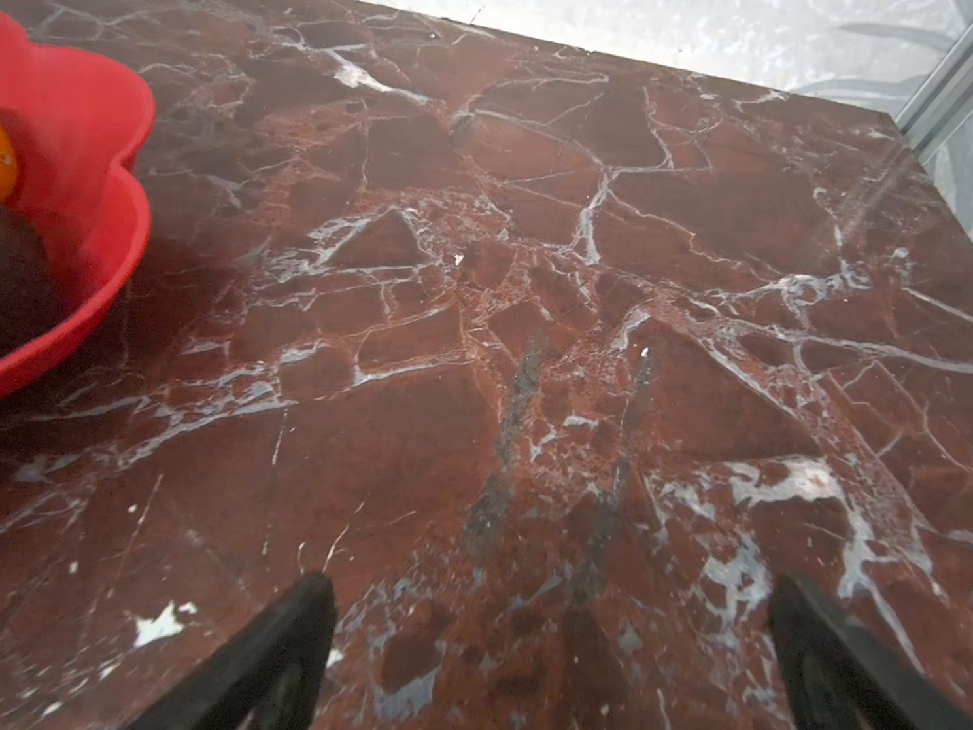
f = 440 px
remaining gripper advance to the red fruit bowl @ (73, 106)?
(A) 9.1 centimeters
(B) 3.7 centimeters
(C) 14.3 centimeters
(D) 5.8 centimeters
C

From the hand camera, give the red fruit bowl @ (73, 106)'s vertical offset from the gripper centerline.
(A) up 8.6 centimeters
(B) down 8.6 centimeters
A

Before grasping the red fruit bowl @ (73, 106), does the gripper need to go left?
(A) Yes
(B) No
A

